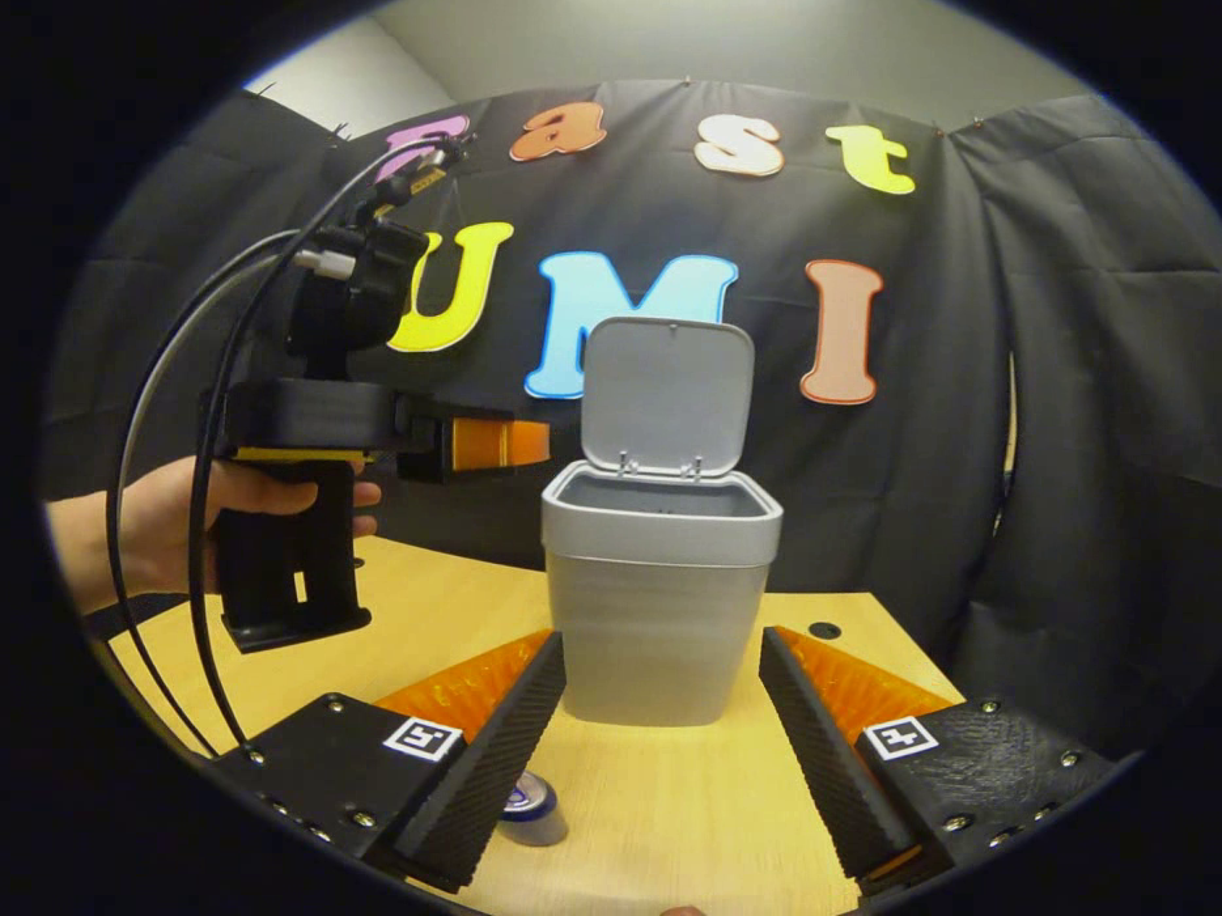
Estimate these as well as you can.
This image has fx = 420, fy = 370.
Give your best guess for how wide the grey bin is. Reply in plain English.
It measures about 18.1 cm.
Tell me the distance from the viewpoint to the grey bin. Reply in plain English.
I'd estimate 29.1 cm.
